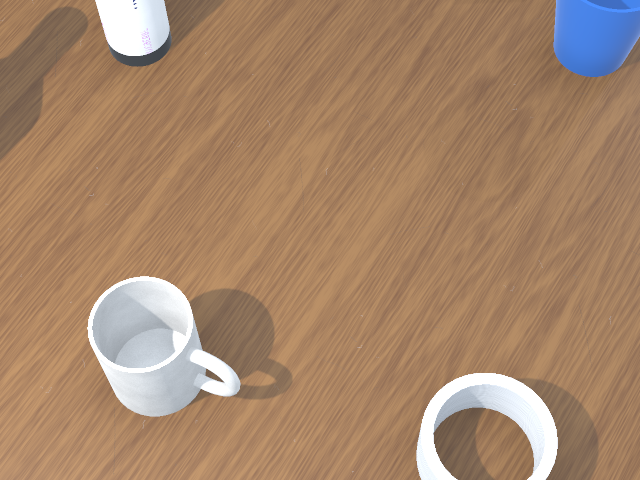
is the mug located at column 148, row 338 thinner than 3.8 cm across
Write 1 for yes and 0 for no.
0
